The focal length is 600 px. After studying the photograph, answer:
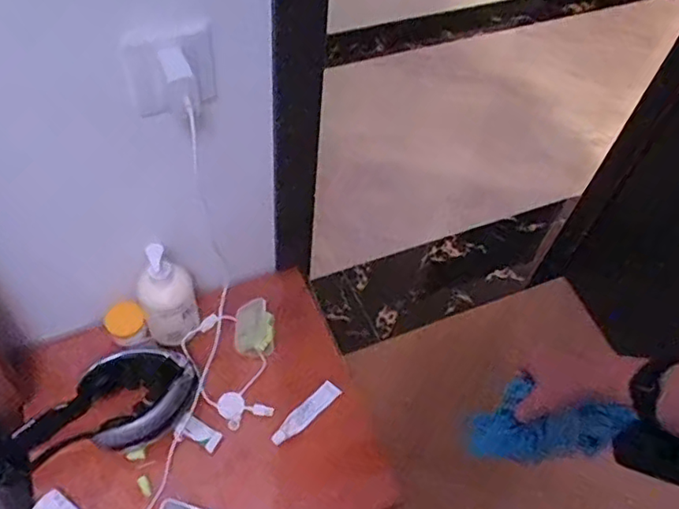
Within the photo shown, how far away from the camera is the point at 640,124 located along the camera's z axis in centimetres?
107.4

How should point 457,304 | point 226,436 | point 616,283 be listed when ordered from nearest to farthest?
point 226,436 → point 616,283 → point 457,304

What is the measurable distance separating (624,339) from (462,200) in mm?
517

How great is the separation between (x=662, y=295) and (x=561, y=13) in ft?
2.727

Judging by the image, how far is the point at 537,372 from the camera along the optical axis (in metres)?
1.254

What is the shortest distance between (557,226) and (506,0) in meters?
0.628

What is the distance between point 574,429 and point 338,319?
82.0 centimetres

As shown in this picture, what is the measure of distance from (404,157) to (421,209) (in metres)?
0.149

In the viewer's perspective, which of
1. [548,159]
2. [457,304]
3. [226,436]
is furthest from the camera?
[548,159]

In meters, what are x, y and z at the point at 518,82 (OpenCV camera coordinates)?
(0.476, -0.459, 1.606)

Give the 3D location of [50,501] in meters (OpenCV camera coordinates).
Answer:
(-0.357, 0.305, 0.730)

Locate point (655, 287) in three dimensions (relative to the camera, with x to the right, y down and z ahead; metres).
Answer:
(0.653, 0.069, 1.253)

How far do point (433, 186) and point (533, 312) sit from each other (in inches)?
17.15

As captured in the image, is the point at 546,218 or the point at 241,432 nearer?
the point at 241,432

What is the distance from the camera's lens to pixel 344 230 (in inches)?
63.51

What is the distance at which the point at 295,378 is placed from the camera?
862mm

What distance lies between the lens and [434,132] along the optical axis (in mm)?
1567

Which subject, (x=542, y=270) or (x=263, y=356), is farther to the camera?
(x=542, y=270)

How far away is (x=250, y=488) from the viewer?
2.550ft

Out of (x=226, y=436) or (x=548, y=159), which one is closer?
(x=226, y=436)

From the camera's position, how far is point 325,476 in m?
0.805

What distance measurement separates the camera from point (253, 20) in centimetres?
63.7

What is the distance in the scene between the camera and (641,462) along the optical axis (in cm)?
52.1
